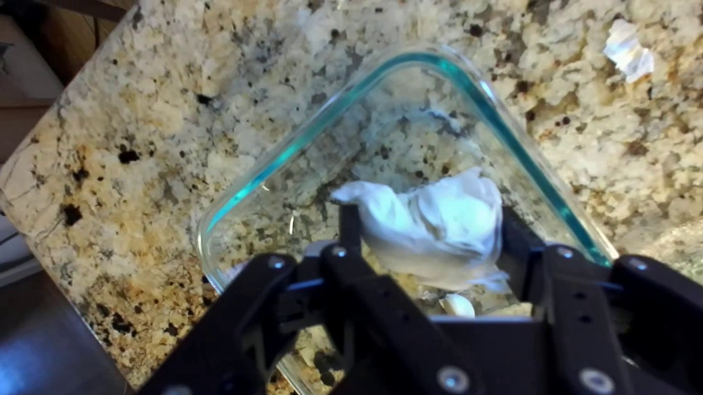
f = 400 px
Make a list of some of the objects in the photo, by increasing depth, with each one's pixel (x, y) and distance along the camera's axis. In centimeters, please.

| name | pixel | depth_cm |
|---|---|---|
| white garlic clove | [455, 304] | 22.3 |
| clear glass container | [412, 117] | 22.4 |
| white garlic clove | [307, 354] | 28.2 |

